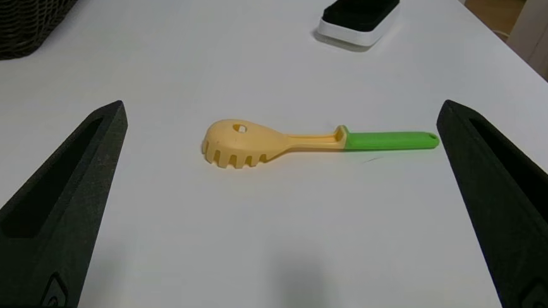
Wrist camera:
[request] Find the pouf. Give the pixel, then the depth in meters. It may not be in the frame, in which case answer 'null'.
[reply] null
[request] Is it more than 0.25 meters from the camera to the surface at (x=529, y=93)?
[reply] yes
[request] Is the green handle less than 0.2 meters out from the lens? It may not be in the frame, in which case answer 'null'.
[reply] no
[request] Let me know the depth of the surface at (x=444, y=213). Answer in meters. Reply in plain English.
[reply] The scene depth at the surface at (x=444, y=213) is 0.276 meters.
